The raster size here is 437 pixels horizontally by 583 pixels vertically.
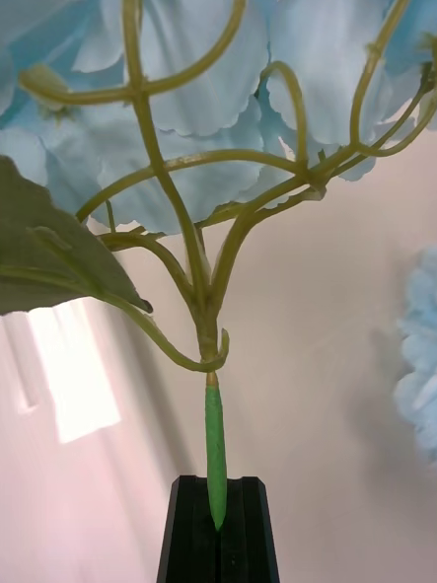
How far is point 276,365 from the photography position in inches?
10.96

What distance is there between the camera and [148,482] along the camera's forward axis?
0.259 meters

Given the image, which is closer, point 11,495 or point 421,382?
point 11,495

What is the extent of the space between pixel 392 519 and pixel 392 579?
3.9cm

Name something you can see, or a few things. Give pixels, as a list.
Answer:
- stalk (213, 452)

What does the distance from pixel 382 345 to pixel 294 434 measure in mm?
92

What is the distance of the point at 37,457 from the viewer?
0.836ft

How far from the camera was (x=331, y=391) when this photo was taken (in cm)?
27.8

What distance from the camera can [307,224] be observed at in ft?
0.969

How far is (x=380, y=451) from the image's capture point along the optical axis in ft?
0.896

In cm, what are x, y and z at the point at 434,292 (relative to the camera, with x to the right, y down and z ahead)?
(16.4, 0.1, 29.2)

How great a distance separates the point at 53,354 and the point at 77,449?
0.066 metres

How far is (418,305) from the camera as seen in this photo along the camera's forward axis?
0.290m

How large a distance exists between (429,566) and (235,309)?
8.82 inches

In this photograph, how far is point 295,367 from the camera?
0.279 meters

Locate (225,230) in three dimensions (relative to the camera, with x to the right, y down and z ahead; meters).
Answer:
(0.005, -0.046, 0.289)

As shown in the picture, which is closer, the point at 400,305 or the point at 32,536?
the point at 32,536
